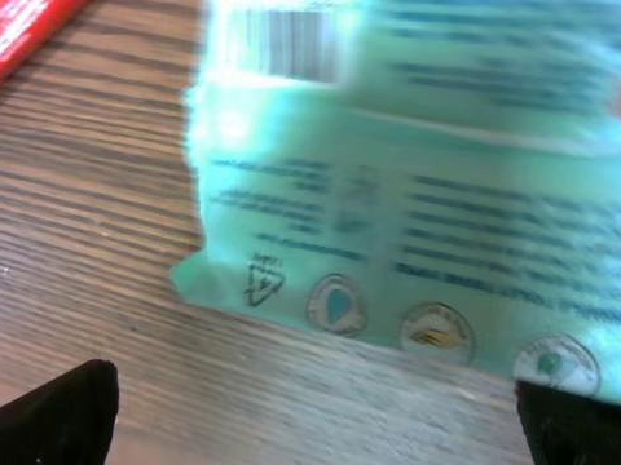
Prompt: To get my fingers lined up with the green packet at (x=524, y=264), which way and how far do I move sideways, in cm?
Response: right 3.4cm

